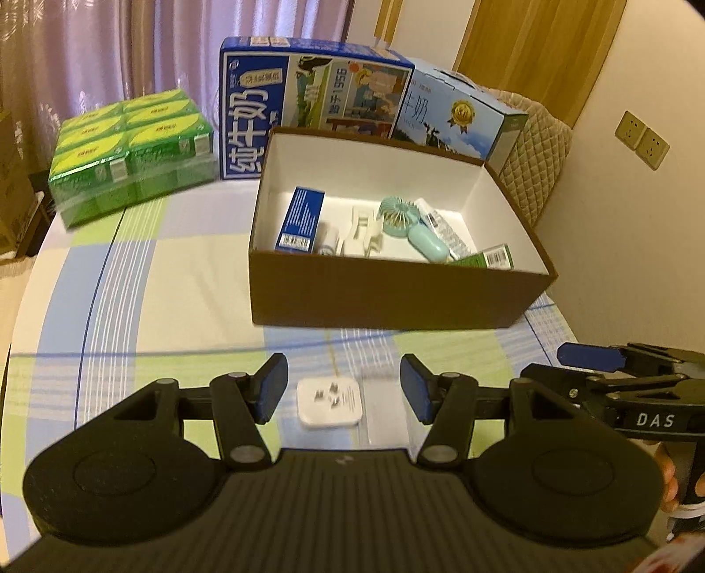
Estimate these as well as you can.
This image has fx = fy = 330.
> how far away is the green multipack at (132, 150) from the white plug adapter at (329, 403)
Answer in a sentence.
That's roughly 16.3 inches.
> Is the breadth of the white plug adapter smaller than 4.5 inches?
Yes.
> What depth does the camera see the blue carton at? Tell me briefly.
Roughly 14.6 inches from the viewpoint.
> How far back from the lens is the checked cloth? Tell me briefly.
14.5 inches or so.
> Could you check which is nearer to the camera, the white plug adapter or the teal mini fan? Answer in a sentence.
The nearer one is the white plug adapter.
